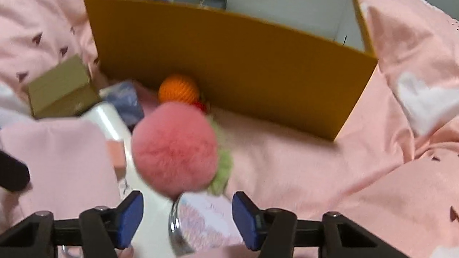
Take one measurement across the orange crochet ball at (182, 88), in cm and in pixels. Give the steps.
Physical size ≈ 3.9 cm
Endpoints: (159, 87), (198, 90)
Size in pixels = √((198 − 159)² + (90 − 87)²) = 39 px
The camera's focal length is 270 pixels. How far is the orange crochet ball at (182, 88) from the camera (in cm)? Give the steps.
Distance from the camera = focal length × physical size / size in pixels = 270 × 3.9 / 39 = 27.0 cm
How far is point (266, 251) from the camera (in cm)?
6.6
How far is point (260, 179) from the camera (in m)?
0.223
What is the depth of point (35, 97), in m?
0.210
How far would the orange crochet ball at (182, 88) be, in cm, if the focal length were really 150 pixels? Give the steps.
Distance from the camera = focal length × physical size / size in pixels = 150 × 3.9 / 39 = 15.0 cm
